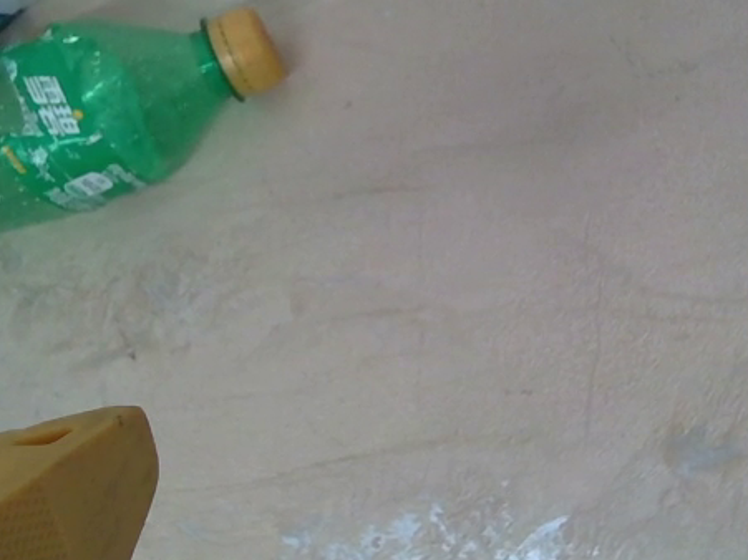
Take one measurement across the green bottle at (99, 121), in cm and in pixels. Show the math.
Actual size ≈ 6.0 cm
Edge pixels: (63, 23), (126, 191)
Size in pixels = √((126 − 63)² + (191 − 23)²) = 179 px
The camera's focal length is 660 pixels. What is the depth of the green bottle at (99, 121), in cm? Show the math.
Distance = focal length × actual size / size in pixels = 660 × 6.0 / 179 = 22.1 cm
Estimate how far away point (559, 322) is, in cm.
22.0
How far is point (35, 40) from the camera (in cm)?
21.6
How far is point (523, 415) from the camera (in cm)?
21.7
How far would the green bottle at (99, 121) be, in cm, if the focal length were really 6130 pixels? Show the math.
Distance = focal length × actual size / size in pixels = 6130 × 6.0 / 179 = 205.5 cm
